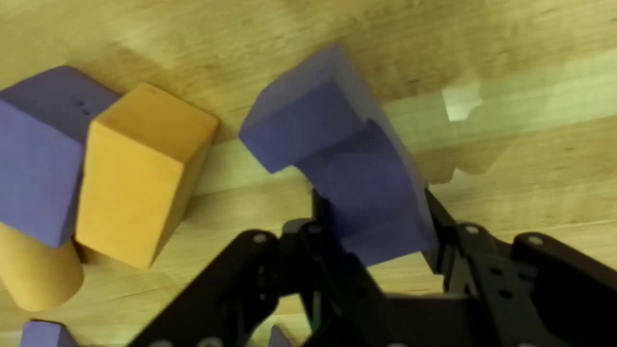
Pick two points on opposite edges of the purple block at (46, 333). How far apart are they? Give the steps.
Real size ≈ 4.2 cm
Edges: (22, 333), (69, 333)
Size in the image = 69 - 22 = 47 px
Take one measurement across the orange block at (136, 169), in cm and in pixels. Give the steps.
Real size ≈ 8.1 cm
Edges: (105, 254), (166, 93)
Size in the image = sqrt((166 - 105)^2 + (254 - 93)^2) = 172 px
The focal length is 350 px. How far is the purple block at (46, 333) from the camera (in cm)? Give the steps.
Depth = focal length * real size / size in the image = 350 * 4.2 / 47 = 31.3 cm
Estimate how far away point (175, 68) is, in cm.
15.3
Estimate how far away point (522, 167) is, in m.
0.155
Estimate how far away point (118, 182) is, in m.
0.143
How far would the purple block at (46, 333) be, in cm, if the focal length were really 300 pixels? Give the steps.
Depth = focal length * real size / size in the image = 300 * 4.2 / 47 = 26.8 cm
